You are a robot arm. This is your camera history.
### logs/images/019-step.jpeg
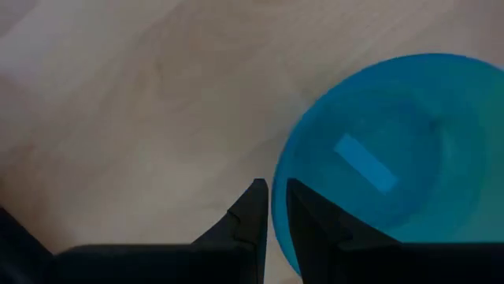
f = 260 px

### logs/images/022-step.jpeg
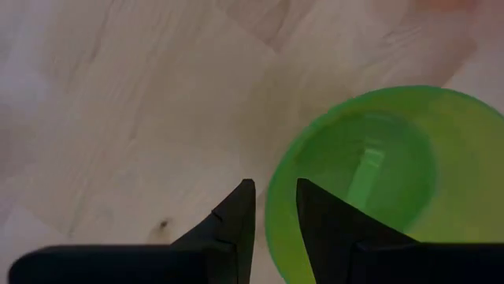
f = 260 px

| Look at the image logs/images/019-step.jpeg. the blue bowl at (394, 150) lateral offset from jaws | 2.8 inches right |
